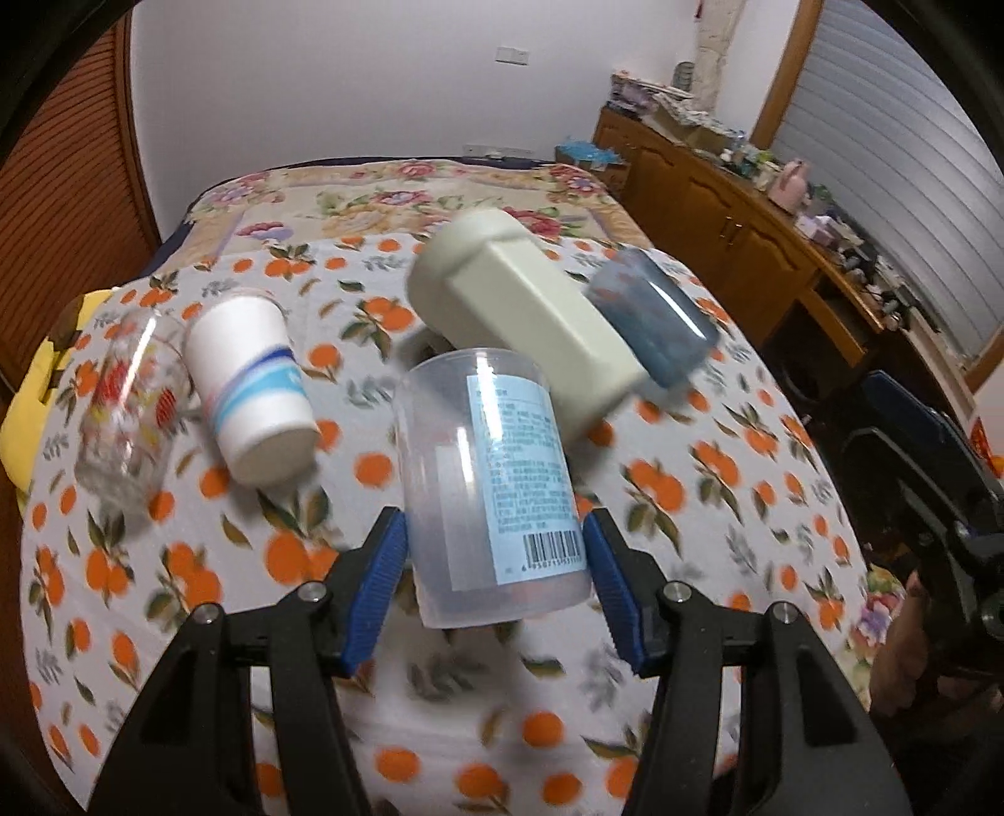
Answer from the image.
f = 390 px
### Measure longest side of the pale blue label.
1: 20 in
2: 5 in
3: 10 in
4: 2 in
4

### Let me know the depth of the blue tumbler.
1: 10 in
2: 5 in
1

### Camera distance of the pale blue label?
1: 3 in
2: 4 in
3: 1 in
4: 2 in
2

